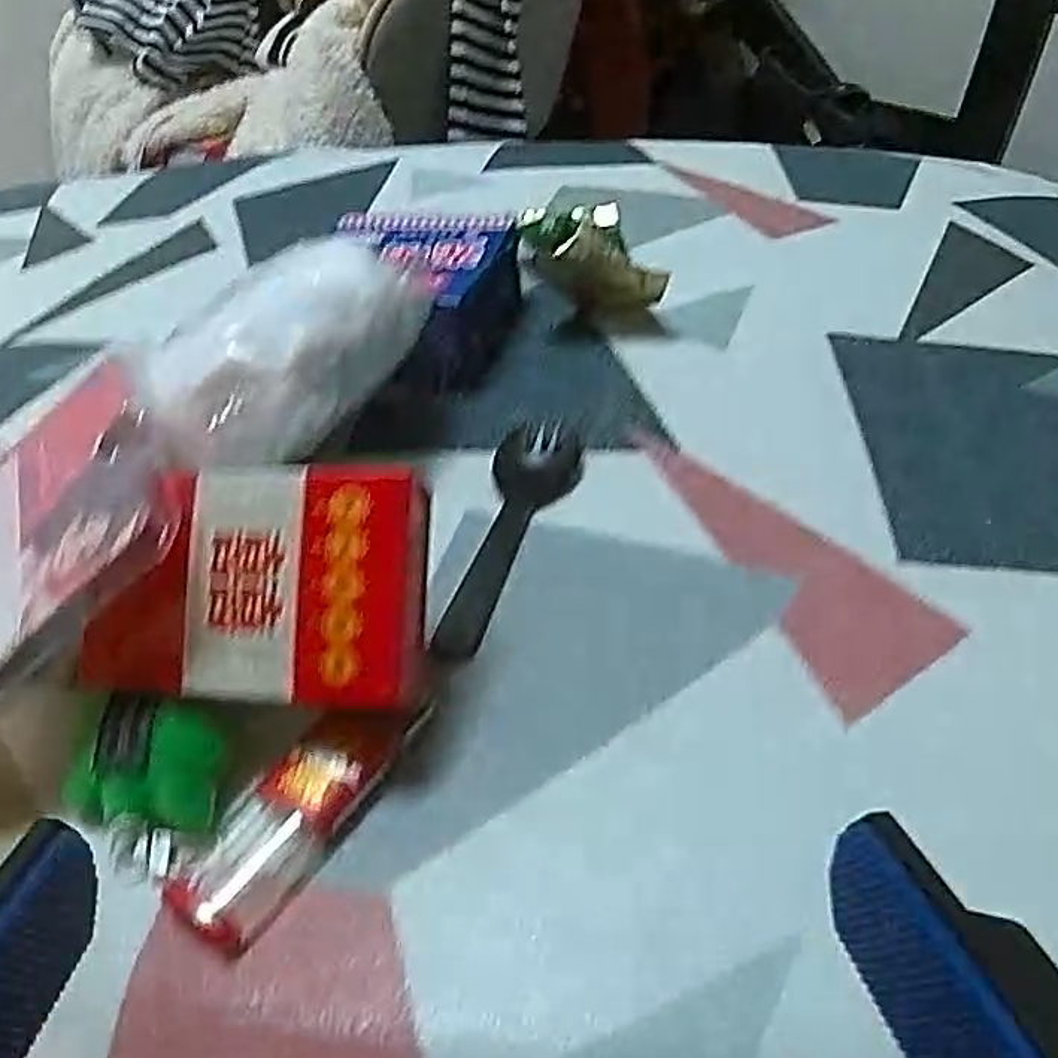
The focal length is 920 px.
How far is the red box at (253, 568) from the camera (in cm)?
22.5
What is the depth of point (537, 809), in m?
0.216
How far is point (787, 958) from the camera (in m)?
0.179
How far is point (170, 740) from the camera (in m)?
0.217
